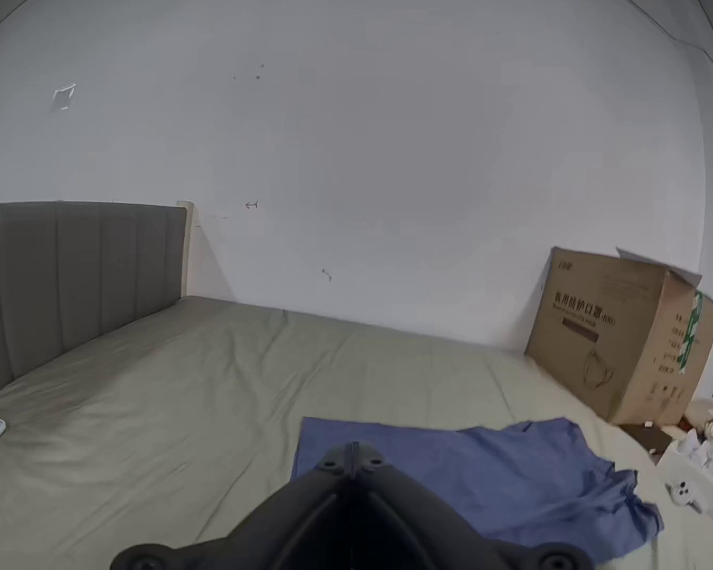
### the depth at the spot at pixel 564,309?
0.993 m

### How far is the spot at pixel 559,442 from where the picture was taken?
0.489 m

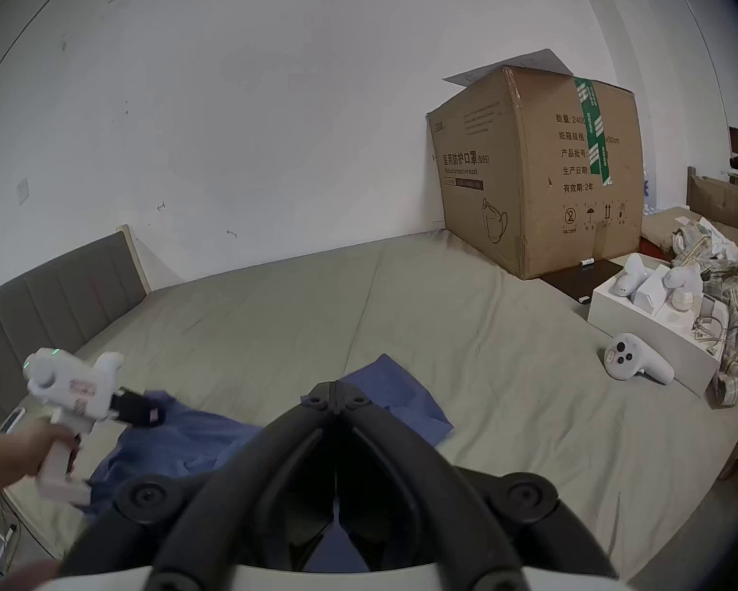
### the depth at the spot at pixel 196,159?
0.905 m

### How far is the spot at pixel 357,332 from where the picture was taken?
0.525 m

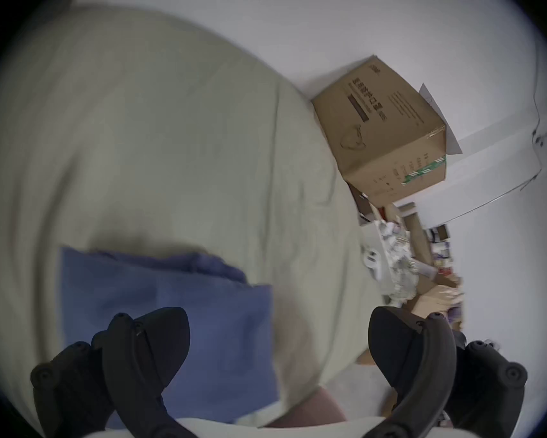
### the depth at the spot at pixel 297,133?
0.525 m

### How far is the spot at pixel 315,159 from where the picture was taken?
0.548 m

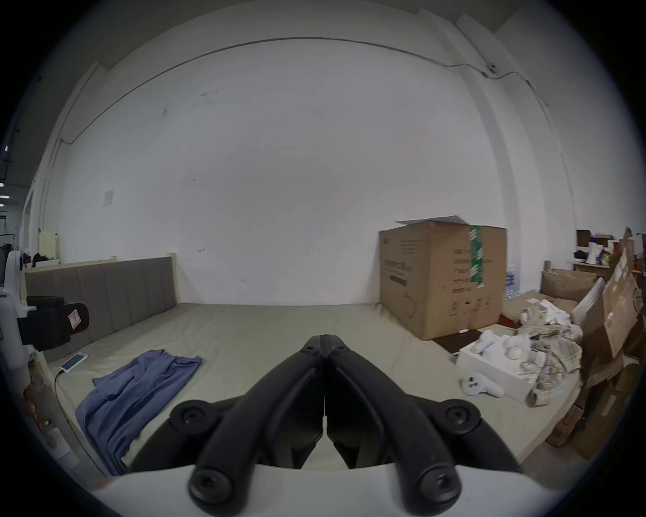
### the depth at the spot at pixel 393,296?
1.021 m

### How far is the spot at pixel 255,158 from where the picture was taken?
1.175 m

